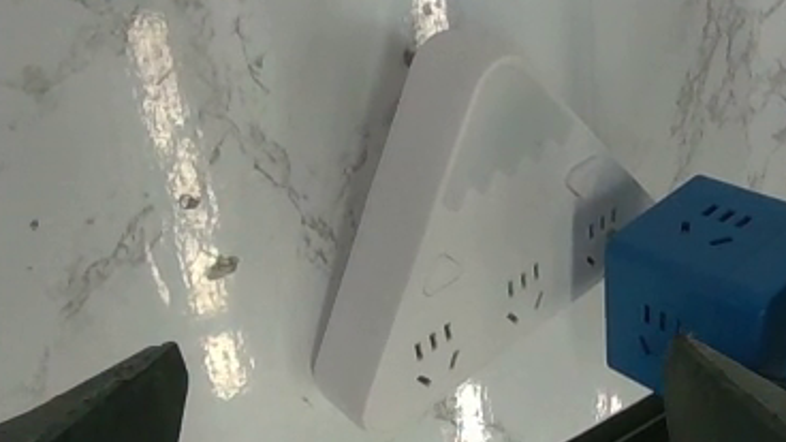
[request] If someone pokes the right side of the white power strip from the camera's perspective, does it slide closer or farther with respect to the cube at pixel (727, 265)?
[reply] farther
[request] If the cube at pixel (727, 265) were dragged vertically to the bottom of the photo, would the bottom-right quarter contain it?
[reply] yes
